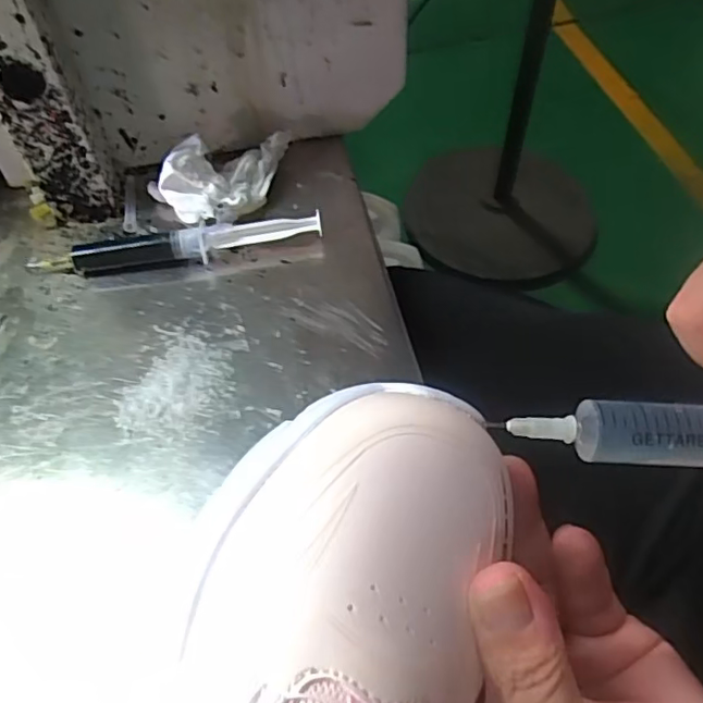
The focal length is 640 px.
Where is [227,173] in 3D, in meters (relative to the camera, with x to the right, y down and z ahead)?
(-0.079, -0.113, 0.406)

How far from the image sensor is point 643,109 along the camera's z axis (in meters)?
1.466

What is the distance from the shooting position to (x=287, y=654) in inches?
5.42

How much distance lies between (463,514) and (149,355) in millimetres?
229

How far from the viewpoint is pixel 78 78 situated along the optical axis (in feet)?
1.204

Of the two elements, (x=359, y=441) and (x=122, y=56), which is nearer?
(x=359, y=441)

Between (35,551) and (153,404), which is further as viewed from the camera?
(153,404)

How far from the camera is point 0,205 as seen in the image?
410mm

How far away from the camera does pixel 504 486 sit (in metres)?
0.170

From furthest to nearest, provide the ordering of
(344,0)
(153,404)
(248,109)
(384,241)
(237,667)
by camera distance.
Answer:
(384,241) → (248,109) → (344,0) → (153,404) → (237,667)

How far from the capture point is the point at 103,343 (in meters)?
0.347

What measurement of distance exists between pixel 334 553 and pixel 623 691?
12.0cm

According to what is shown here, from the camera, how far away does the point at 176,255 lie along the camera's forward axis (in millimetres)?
373

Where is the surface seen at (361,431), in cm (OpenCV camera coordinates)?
(0.3, 2.0, 16.1)

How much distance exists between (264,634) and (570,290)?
117.8cm

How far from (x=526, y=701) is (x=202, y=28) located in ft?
1.178

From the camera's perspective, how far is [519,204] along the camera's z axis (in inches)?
49.88

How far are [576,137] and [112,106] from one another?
121.1cm

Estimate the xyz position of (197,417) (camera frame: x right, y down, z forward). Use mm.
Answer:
(-77, 33, 320)

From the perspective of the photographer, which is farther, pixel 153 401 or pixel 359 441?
pixel 153 401

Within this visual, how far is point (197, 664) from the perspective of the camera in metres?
0.150

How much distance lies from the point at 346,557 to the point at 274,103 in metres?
0.336

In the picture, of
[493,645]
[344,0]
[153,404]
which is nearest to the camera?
[493,645]
